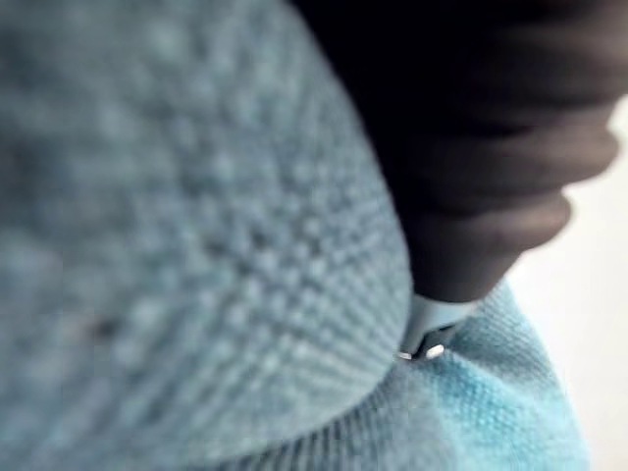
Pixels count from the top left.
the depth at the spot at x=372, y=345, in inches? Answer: I'd estimate 3in.
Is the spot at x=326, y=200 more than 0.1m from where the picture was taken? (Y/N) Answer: N
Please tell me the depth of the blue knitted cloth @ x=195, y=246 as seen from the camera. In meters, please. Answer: The blue knitted cloth @ x=195, y=246 sits about 0.06m away.
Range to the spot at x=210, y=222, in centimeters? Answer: The spot at x=210, y=222 sits about 7cm away.
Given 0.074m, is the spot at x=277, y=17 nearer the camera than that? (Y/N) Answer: Y
